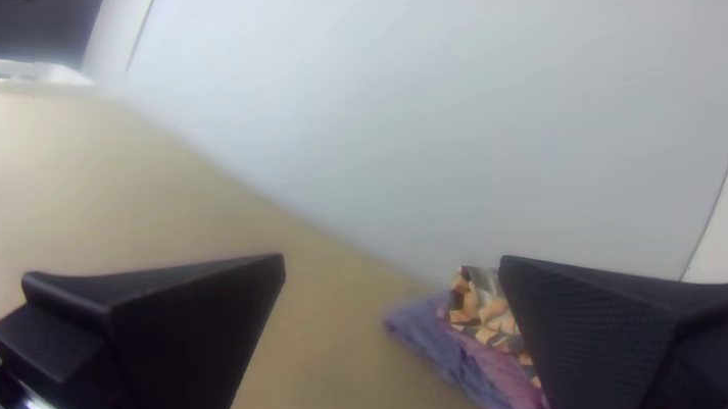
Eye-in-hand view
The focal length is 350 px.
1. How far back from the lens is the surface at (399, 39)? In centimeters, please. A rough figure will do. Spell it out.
Seventy-one centimetres.
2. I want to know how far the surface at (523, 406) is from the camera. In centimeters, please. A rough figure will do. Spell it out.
Twenty-seven centimetres.
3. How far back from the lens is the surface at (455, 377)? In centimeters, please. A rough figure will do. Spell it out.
Thirty-four centimetres.
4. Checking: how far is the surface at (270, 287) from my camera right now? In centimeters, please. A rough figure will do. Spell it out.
Ten centimetres.
